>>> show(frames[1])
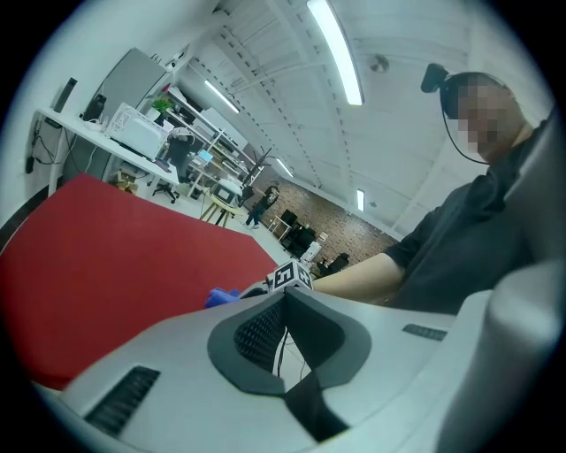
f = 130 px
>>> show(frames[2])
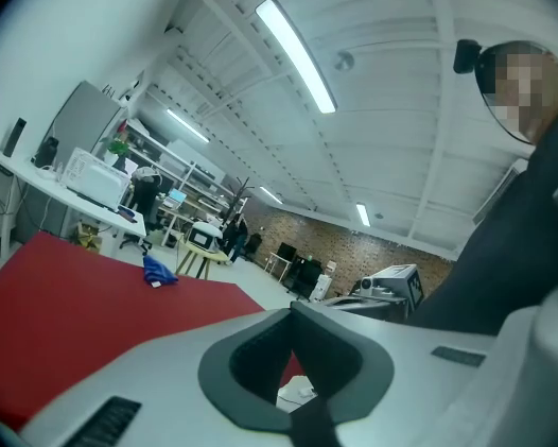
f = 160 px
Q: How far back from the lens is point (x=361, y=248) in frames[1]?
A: ~4.20 metres.
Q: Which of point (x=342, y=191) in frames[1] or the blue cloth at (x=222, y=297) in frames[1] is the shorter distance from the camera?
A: The blue cloth at (x=222, y=297) in frames[1].
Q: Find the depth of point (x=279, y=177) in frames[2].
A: ~4.84 metres.
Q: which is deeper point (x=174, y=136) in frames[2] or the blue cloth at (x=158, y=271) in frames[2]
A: Point (x=174, y=136) in frames[2].
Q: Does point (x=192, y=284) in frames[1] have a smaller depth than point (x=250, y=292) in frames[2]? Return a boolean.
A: True
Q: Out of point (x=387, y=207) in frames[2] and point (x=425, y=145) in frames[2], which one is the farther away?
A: Point (x=387, y=207) in frames[2].
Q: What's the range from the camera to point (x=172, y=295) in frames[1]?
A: ~0.25 metres.
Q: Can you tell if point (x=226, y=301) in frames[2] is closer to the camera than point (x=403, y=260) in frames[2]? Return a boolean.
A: True
